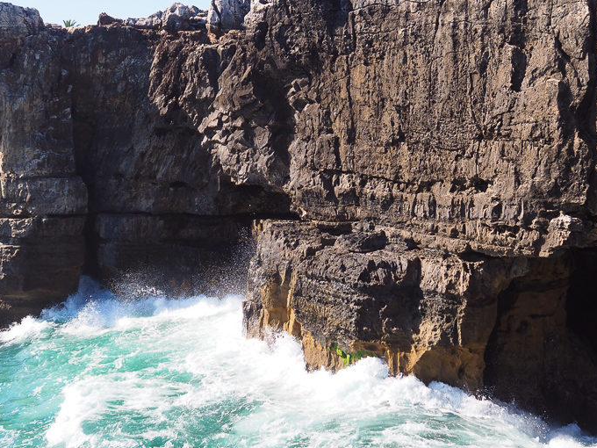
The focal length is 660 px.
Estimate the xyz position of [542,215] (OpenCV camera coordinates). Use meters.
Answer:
(4.87, -0.17, 13.10)

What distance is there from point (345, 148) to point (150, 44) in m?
9.25

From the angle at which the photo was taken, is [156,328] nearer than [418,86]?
No

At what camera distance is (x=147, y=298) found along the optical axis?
896 inches

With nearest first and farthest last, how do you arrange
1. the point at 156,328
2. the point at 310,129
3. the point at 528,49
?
1. the point at 528,49
2. the point at 310,129
3. the point at 156,328

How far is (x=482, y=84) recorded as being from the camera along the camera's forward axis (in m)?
13.8

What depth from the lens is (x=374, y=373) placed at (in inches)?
589

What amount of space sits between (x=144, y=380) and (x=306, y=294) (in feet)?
16.0

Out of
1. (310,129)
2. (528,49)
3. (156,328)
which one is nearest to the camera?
(528,49)

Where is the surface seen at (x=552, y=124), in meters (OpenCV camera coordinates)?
(4.97, -1.95, 12.75)

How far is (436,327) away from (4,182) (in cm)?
1464

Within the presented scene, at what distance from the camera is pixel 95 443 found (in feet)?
44.4

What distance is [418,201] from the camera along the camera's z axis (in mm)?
15136

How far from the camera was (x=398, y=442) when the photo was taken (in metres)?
12.9

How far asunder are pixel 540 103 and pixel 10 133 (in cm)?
1610

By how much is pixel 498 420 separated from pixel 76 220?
1470cm

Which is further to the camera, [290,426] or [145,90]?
[145,90]

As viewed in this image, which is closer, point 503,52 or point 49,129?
point 503,52

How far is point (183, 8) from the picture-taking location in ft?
71.5

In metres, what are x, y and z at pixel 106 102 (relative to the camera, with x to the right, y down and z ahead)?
(-6.55, -4.16, 22.51)

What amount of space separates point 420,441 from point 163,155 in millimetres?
13101

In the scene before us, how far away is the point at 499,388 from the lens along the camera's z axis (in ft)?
46.4

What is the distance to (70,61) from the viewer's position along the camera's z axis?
72.3 feet
